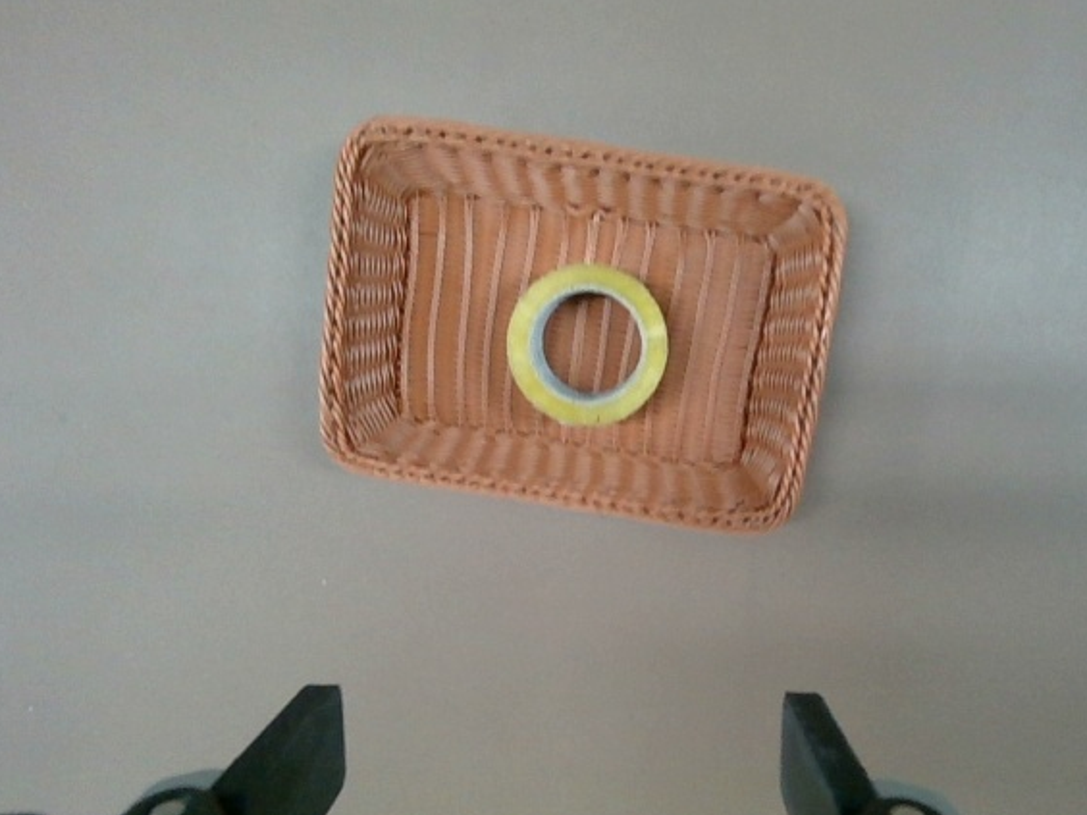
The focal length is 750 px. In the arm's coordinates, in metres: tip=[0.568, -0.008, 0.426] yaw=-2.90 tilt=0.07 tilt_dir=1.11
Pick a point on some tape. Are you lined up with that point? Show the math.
Tape: at (573, 405)
Going straight down, the gripper lands at: (622, 455)
Error right in the image ≈ -0.032 m
Error up in the image ≈ 0.044 m
Image right, in the arm's axes = (cos(yaw), sin(yaw)) = (cos(-2.90), sin(-2.90)) = (-0.971, -0.239)
Image up, in the arm's axes = (-sin(yaw), cos(yaw)) = (0.239, -0.971)
Move = error right · image right + error up · image up = -0.032 · (-0.971, -0.239) + 0.044 · (0.239, -0.971) = (0.042, -0.035) m
New position = tip + move = (0.568, -0.008) + (0.042, -0.035) = (0.610, -0.043) m
Length of the move = √(0.042² + (-0.035)²) = 0.055 m
Lined up (within 0.02 m)? 0.055 ≥ 0.02, so no
